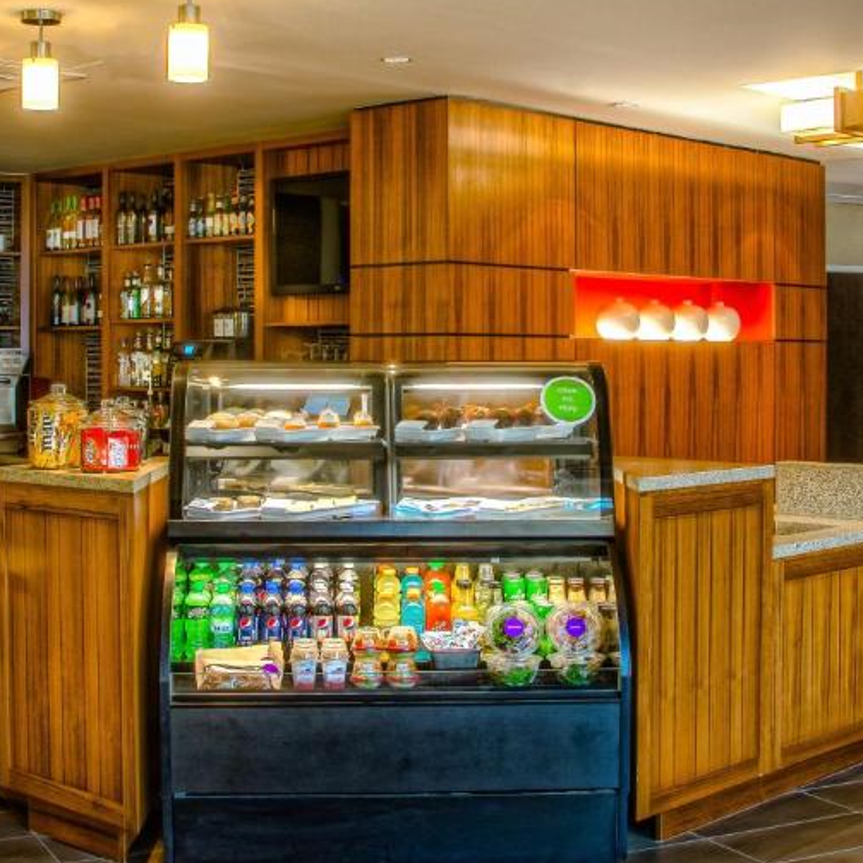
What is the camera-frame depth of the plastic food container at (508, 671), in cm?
433.6
